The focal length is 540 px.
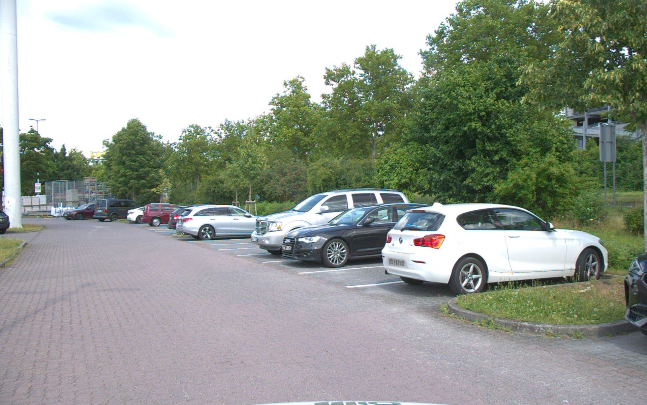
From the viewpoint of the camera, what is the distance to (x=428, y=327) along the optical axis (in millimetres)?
6870

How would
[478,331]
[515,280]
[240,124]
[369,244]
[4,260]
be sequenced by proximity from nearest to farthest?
[478,331], [515,280], [369,244], [4,260], [240,124]

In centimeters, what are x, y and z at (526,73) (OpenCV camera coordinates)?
(322, -195, 887)

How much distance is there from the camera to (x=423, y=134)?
23.0 metres

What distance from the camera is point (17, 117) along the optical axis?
34.8 m

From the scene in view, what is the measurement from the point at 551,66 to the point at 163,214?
112ft

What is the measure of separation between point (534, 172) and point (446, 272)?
11.3 m

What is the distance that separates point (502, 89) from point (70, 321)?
18.0 m

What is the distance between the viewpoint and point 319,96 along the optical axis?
43.7 m

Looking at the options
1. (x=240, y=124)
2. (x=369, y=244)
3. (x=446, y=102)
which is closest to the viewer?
(x=369, y=244)

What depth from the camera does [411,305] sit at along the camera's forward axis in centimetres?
830

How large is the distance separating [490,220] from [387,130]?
36209 mm

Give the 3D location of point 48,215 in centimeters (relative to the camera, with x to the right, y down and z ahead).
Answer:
(-2934, 164, 5691)

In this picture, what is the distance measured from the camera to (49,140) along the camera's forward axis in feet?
124

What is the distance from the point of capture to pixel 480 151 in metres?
20.2

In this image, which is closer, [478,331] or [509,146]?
[478,331]

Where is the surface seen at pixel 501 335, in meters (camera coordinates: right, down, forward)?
(1.99, 1.50, 6.29)

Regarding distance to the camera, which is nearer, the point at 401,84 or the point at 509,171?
the point at 509,171

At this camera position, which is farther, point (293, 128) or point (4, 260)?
point (293, 128)

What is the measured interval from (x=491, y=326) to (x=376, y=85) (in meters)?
38.5

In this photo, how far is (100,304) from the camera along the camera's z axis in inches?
340

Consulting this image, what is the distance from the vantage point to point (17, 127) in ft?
114

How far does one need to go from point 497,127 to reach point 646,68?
12.0 meters
